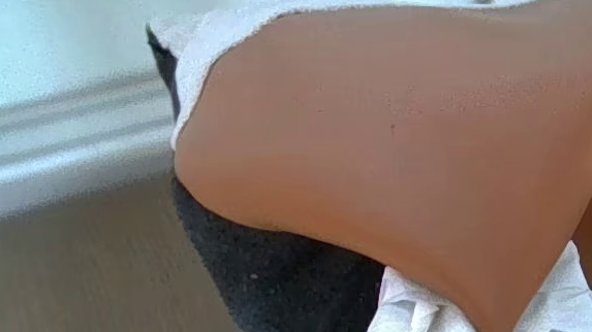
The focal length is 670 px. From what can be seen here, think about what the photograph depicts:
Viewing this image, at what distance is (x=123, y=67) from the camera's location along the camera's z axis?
91.2 centimetres

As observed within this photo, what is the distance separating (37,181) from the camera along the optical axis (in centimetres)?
84.4

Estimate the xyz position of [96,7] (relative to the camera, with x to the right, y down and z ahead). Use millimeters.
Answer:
(-251, -202, 941)

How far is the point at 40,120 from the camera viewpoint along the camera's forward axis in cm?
87.3

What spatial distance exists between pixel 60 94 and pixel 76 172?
0.10 m

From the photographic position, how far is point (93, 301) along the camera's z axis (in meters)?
0.83

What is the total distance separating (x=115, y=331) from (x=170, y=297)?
0.07 m

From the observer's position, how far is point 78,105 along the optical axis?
2.904 feet

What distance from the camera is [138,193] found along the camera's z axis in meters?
0.90

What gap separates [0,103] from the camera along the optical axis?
2.859 ft

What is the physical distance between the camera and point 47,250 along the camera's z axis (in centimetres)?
86.4

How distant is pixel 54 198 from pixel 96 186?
1.96 inches

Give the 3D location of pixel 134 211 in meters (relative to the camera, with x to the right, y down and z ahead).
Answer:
(-0.199, 0.061, 0.892)

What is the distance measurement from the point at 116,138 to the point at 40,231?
0.14 meters

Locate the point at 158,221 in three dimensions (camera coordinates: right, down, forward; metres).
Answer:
(-0.168, 0.072, 0.883)

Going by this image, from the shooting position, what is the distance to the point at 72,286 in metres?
0.84

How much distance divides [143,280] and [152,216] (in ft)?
0.29
